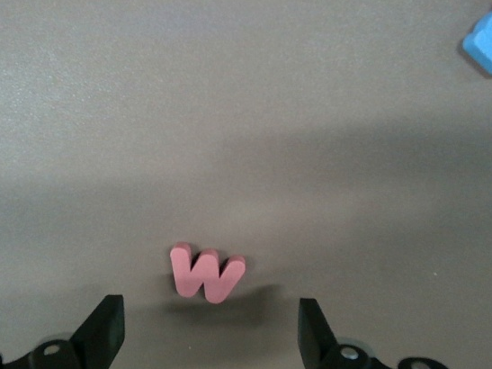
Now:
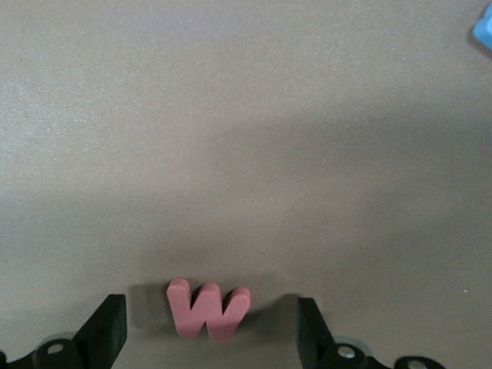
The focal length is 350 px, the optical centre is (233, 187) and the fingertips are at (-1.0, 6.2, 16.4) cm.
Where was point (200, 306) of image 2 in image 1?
[199, 269]
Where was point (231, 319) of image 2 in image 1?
[227, 282]
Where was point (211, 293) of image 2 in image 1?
[210, 258]
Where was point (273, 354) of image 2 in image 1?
[267, 327]
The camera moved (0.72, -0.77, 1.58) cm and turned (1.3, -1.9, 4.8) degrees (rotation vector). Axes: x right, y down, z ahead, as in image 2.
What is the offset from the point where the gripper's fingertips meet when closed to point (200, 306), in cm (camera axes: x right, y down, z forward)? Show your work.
Same point in image 1: (199, 269)
Lens distortion: small
With the camera's turn undone = (199, 269) rotated by (-1.3, 1.9, -4.8) degrees = (218, 279)
Parallax in y = 279 − 306 = -27 px
Pixels from centre = 279 − 187 = 92 px
Depth = (focal length × move down − pixels from centre × move ahead) / parallax = (350 × (-0.77) − 92 × 1.58) / (-27) = (-269.5 − 145.36) / (-27) = -414.86 / (-27) = 15.4 cm
Right of the camera = (x − centre x) × depth / focal length = (200 − 233) × 15.4 / 350 = -1.5 cm
Down from the camera = (y − centre y) × depth / focal length = (306 − 187) × 15.4 / 350 = 5.2 cm
From the fingertips = (right, down, depth) − fingertips = (-1.5, 5.2, 15.4) − (-1.0, 6.2, 16.4) = (-0.5, -1.0, -1.0) cm
Is that point where the fingertips would close? maybe
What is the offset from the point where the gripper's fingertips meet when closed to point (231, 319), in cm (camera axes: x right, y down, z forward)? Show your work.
Same point in image 1: (227, 282)
Lens distortion: small
With the camera's turn undone = (227, 282) rotated by (-1.3, 1.9, -4.8) degrees = (247, 290)
Parallax in y = 290 − 319 = -29 px
Pixels from centre = 290 − 187 = 103 px
Depth = (focal length × move down − pixels from centre × move ahead) / parallax = (350 × (-0.77) − 103 × 1.58) / (-29) = (-269.5 − 162.74) / (-29) = -432.24 / (-29) = 14.9 cm
Right of the camera = (x − centre x) × depth / focal length = (231 − 233) × 14.9 / 350 = -0.1 cm
Down from the camera = (y − centre y) × depth / focal length = (319 − 187) × 14.9 / 350 = 5.6 cm
From the fingertips = (right, down, depth) − fingertips = (-0.1, 5.6, 14.9) − (-1.0, 6.2, 16.4) = (0.9, -0.6, -1.5) cm
Is that point where the fingertips would close? yes
